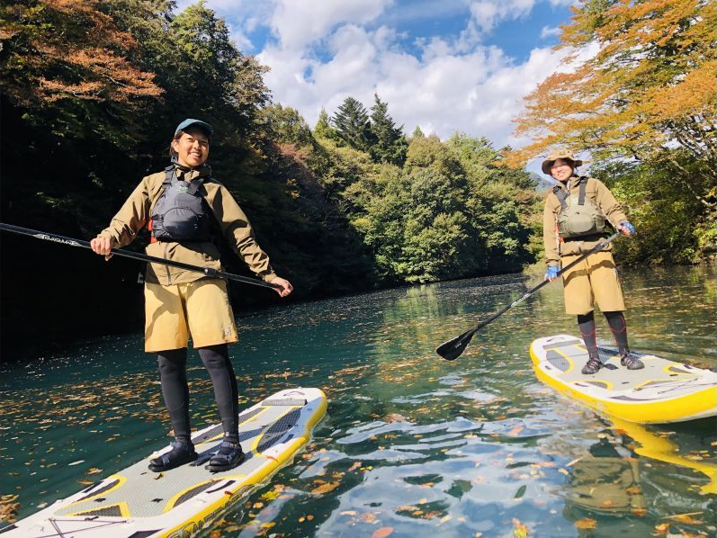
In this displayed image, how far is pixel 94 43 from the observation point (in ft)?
49.4

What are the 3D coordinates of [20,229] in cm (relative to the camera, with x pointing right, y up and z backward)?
(-192, 22, -278)

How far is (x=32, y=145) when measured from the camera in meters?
16.1

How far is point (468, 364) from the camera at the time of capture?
6041 millimetres

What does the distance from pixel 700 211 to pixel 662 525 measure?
2173cm

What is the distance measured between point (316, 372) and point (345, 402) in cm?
191

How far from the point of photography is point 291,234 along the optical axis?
3221 cm

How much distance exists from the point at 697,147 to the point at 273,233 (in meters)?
21.3

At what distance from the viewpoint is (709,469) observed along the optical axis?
103 inches

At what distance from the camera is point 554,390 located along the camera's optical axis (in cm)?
443

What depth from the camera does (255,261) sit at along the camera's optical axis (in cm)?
331

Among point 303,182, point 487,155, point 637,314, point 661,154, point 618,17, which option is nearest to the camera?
point 637,314

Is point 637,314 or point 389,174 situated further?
point 389,174

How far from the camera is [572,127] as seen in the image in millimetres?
16444

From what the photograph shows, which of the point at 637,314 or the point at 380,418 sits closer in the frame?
the point at 380,418

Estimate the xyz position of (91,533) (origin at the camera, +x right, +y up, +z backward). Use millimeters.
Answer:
(-1297, -1281, -2378)

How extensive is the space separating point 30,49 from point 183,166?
46.3 feet

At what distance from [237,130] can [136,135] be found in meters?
9.16

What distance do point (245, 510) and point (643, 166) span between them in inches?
841

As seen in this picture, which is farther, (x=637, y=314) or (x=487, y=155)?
(x=487, y=155)

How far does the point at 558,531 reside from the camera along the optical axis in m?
2.21

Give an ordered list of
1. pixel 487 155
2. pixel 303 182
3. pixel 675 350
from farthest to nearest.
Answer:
1. pixel 487 155
2. pixel 303 182
3. pixel 675 350

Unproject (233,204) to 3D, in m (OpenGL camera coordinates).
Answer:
(-0.84, 0.43, -3.30)
